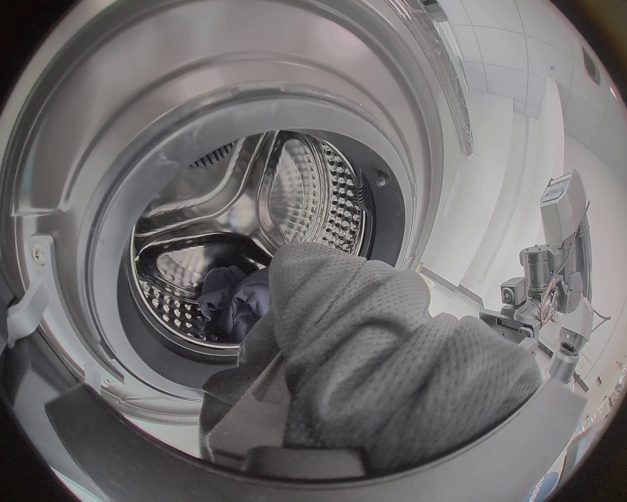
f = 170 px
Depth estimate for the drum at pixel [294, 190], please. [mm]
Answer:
Around 415 millimeters
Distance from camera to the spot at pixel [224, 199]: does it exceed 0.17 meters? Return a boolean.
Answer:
True
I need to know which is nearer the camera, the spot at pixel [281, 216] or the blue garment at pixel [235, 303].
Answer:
The blue garment at pixel [235, 303]
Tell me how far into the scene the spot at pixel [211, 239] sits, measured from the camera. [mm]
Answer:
Around 334 millimeters
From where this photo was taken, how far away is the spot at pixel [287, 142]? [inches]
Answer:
Around 13.6 inches
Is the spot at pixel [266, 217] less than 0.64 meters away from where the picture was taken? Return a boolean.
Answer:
True
